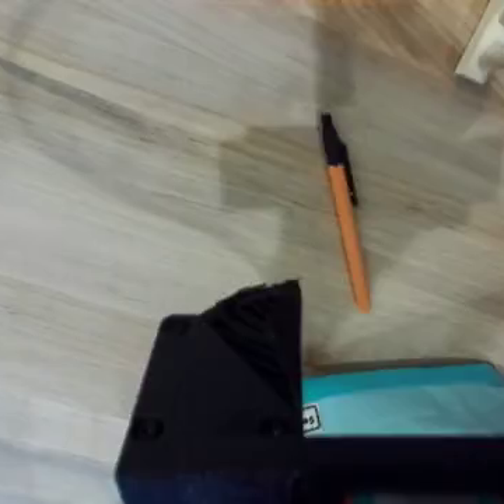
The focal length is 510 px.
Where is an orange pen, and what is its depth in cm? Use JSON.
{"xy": [333, 147], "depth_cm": 32.5}
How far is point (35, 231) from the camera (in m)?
0.334
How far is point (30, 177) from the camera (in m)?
0.321
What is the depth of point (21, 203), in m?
0.326
